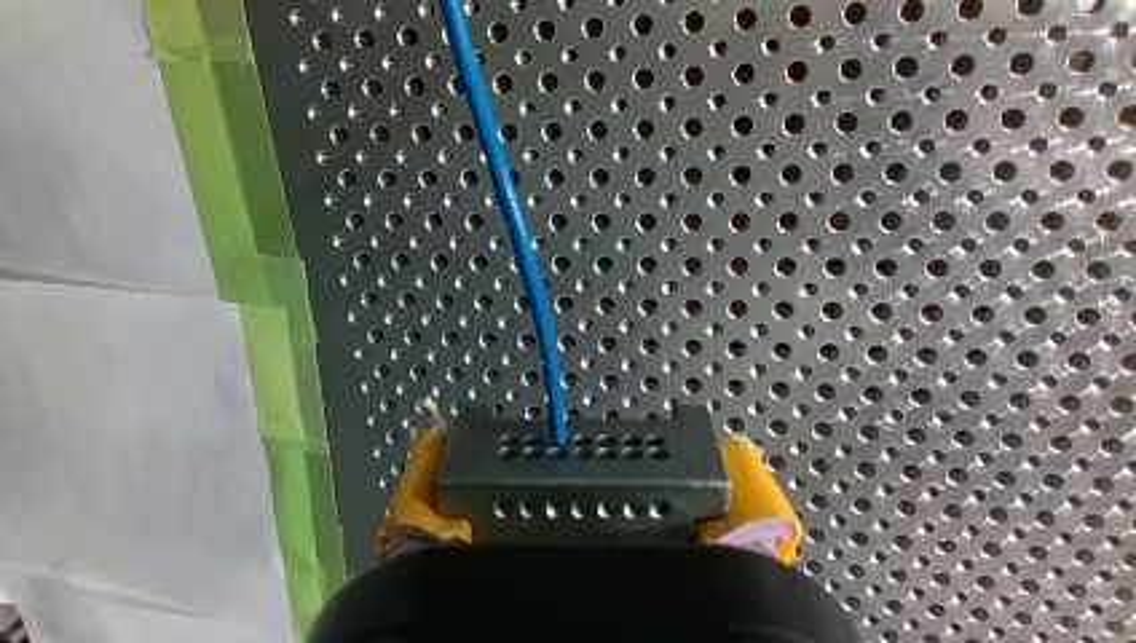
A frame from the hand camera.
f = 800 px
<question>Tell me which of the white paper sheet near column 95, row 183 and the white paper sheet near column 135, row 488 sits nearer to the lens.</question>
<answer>white paper sheet near column 95, row 183</answer>
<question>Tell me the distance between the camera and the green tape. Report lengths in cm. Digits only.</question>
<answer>36.8</answer>
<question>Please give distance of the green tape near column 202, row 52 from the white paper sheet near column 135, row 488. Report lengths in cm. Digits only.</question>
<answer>28.7</answer>
